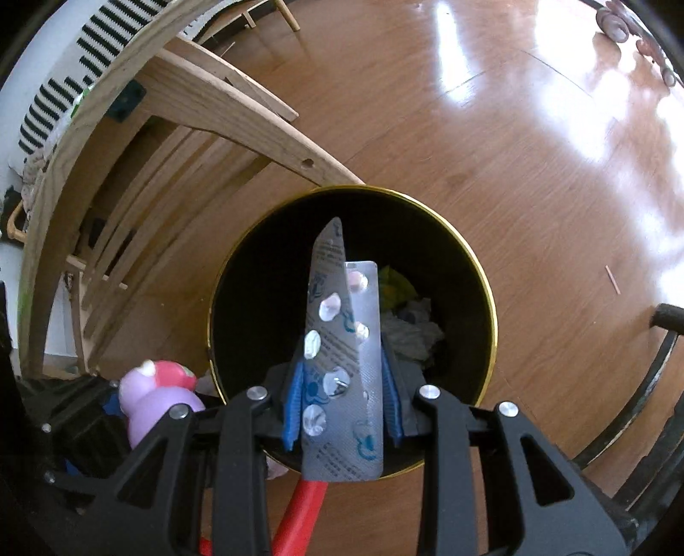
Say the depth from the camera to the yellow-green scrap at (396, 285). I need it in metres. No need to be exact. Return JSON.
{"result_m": 0.36}
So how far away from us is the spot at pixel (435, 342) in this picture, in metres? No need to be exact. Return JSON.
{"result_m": 0.34}
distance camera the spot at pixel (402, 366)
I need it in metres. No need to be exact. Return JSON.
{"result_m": 0.09}
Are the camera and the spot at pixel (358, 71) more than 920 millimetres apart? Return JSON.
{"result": false}
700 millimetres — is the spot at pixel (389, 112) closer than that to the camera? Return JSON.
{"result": true}
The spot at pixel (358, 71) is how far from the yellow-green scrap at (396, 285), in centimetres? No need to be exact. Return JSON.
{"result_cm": 69}
